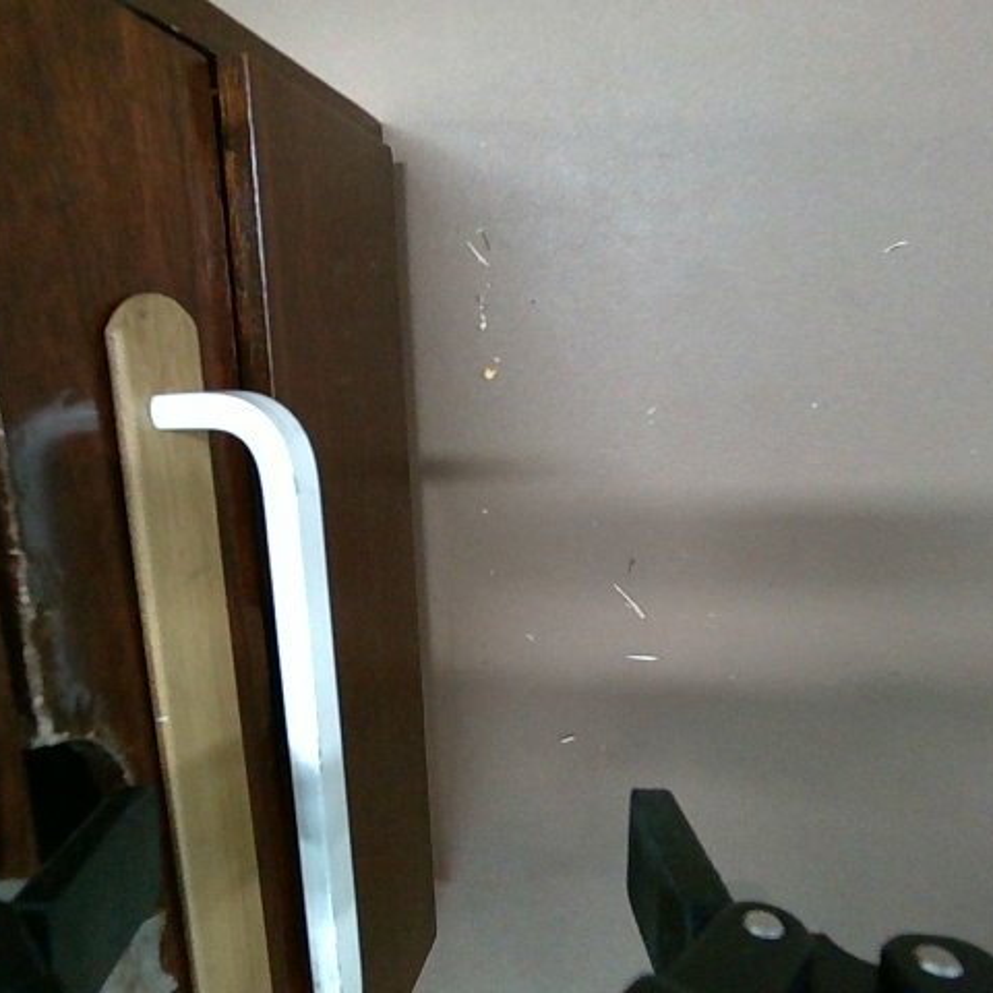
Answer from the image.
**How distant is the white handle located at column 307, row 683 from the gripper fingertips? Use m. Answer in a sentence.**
Right now, the white handle located at column 307, row 683 is 0.032 m from the gripper tips.

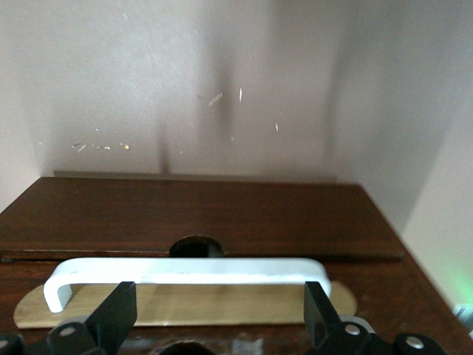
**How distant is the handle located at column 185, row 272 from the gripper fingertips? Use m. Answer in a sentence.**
Right now, the handle located at column 185, row 272 is 0.023 m from the gripper tips.

